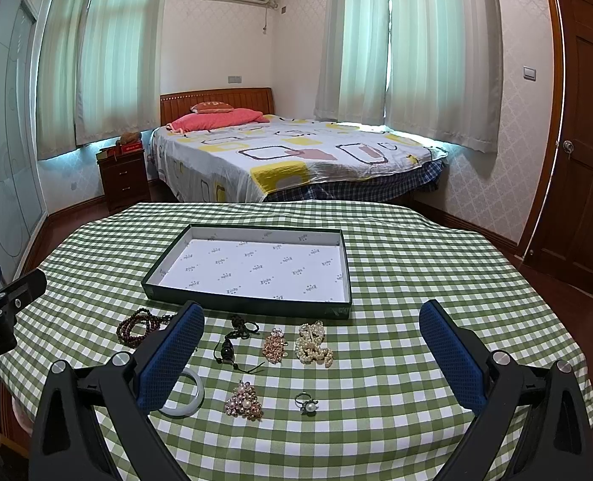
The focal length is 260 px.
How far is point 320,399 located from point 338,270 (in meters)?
0.247

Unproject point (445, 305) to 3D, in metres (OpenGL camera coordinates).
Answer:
(0.243, -0.111, -0.370)

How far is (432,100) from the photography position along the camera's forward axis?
1.376 meters

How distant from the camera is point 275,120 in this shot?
8.227ft

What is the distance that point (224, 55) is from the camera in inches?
90.86

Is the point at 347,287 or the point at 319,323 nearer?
the point at 319,323

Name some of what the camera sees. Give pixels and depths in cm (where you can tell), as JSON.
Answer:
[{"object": "rose-gold brooch", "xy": [275, 346], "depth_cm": 31.5}, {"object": "shallow dark green box", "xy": [244, 303], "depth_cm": 35.6}, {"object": "pearl ring", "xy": [306, 404]}, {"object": "black cord necklace", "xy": [227, 349]}, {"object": "pearl strand", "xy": [312, 344]}, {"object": "triangular pearl brooch", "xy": [244, 402], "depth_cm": 23.3}]

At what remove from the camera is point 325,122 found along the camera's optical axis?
2.232 m

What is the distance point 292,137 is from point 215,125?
105.7 centimetres

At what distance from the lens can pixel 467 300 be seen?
1.230 feet

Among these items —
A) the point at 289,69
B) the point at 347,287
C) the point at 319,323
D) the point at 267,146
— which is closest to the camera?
the point at 319,323

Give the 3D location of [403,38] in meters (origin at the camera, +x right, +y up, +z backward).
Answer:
(0.755, 1.470, -1.351)

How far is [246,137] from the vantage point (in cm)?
145.9

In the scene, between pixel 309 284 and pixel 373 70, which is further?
pixel 373 70

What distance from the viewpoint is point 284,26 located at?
2271 millimetres

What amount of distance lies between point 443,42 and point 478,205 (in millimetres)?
1165

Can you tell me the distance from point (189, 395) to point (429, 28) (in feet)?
6.896

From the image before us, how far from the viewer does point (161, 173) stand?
1908 mm
